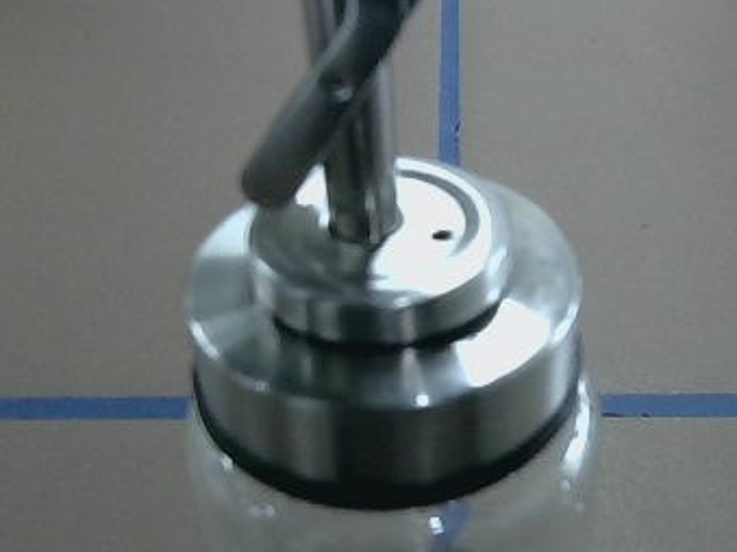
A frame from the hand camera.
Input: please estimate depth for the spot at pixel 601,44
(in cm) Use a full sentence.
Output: The spot at pixel 601,44 is at a depth of 53.4cm.
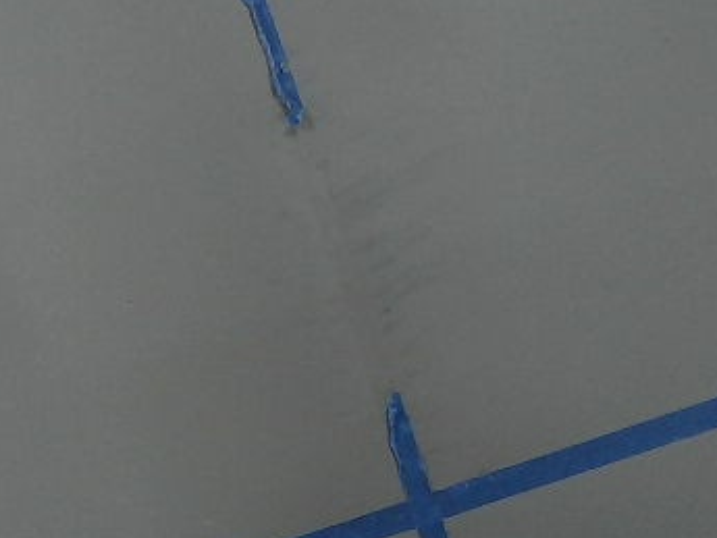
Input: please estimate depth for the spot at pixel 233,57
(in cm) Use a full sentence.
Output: The spot at pixel 233,57 is at a depth of 36.3cm.
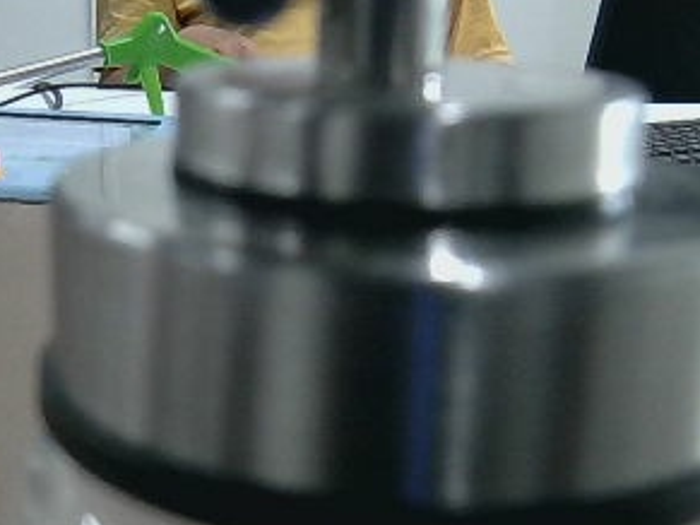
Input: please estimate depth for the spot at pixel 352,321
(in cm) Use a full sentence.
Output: The spot at pixel 352,321 is at a depth of 29.0cm.
